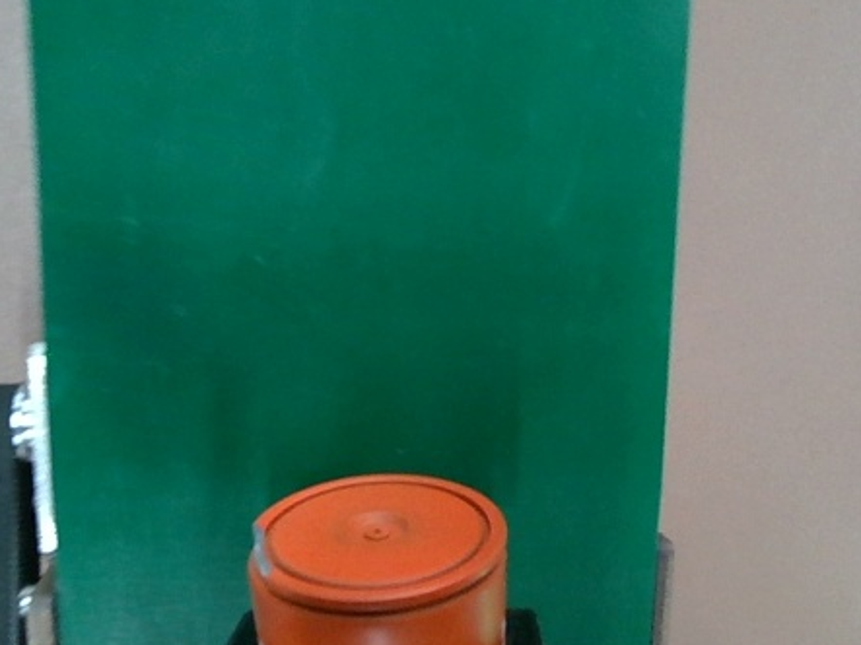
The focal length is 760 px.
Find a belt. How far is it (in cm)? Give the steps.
Location: (354, 183)
Edges: (45, 317), (671, 317)
Apparent span = 671 - 45 = 626 px
Physical span ~ 14.4 cm
Distance from the camera = focal length * physical span / apparent span = 760 * 14.4 / 626 = 17.5 cm
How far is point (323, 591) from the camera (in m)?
0.113
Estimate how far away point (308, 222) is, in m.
0.169
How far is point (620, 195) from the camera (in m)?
0.180
